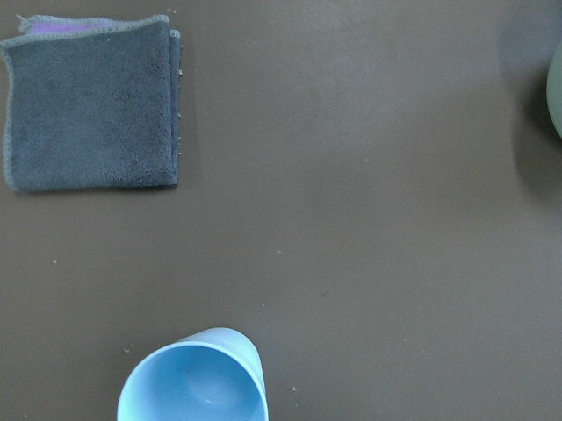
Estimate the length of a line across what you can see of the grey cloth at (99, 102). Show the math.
Real span ≈ 12.6 cm
Opposite edges: (8, 104), (177, 101)
Span in the image = √((177 − 8)² + (104 − 101)²) = 169 px
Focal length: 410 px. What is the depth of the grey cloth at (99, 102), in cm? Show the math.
Distance = focal length × real span / span in the image = 410 × 12.6 / 169 = 30.6 cm
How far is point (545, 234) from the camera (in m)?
0.288
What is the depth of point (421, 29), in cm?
30.3
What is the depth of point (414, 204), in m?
0.293
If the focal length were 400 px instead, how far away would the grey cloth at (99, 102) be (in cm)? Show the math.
Distance = focal length × real span / span in the image = 400 × 12.6 / 169 = 29.8 cm
